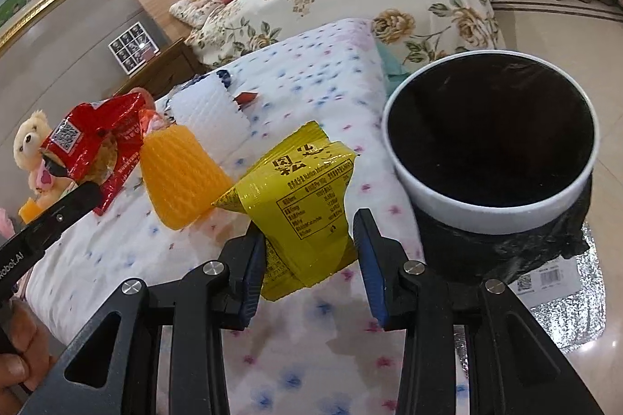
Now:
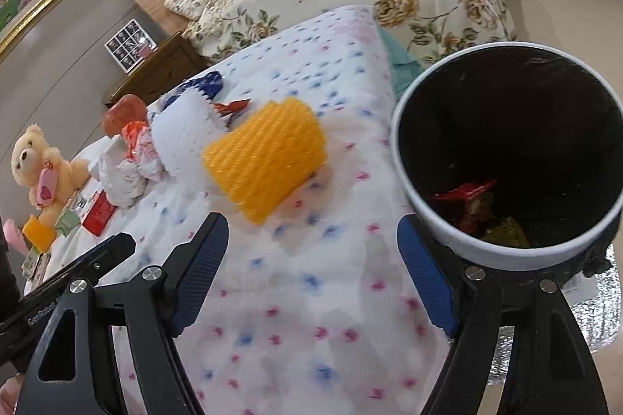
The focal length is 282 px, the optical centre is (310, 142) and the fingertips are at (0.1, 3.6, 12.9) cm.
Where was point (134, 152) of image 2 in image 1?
[145, 135]
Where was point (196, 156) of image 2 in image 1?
[209, 135]
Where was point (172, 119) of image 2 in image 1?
[187, 101]
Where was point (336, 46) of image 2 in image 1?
[336, 51]
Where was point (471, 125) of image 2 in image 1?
[455, 124]
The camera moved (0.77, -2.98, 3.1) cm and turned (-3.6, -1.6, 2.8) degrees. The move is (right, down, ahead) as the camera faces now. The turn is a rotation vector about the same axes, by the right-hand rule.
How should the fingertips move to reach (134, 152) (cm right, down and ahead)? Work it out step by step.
Match in image 1: (145, 135)
Lens distortion: significant, but it mostly cancels in the depth
With the camera's turn undone = (145, 135) rotated by (3.6, 1.6, -2.8) degrees = (154, 125)
Parallax in y = 125 - 152 = -27 px
Pixels from centre = 125 - 142 = -17 px
Depth = (focal length × move down - pixels from centre × move ahead) / parallax = (282 × (-2.98) - (-17) × 3.1) / (-27) = (-840.36 - (-52.7)) / (-27) = -787.66 / (-27) = 29.2 cm
Right of the camera ≈ -21.3 cm
Down from the camera ≈ 1.1 cm
Offset = (right, down, depth) - fingertips = (-21.3, 1.1, 29.2) - (0.1, 3.6, 12.9) = (-21.4, -2.5, 16.3) cm
Between the fingers? no
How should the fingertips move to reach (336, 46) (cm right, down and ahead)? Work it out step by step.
Match in image 1: (336, 51)
Lens distortion: small
With the camera's turn undone = (336, 51) rotated by (3.6, 1.6, -2.8) degrees = (340, 29)
Parallax in y = 29 - 46 = -17 px
Pixels from centre = 29 - 142 = -113 px
Depth = (focal length × move down - pixels from centre × move ahead) / parallax = (282 × (-2.98) - (-113) × 3.1) / (-17) = (-840.36 - (-350.3)) / (-17) = -490.06 / (-17) = 28.8 cm
Right of the camera ≈ 2.7 cm
Down from the camera ≈ -10.4 cm
Offset = (right, down, depth) - fingertips = (2.7, -10.4, 28.8) - (0.1, 3.6, 12.9) = (2.6, -14.0, 15.9) cm
Between the fingers? no
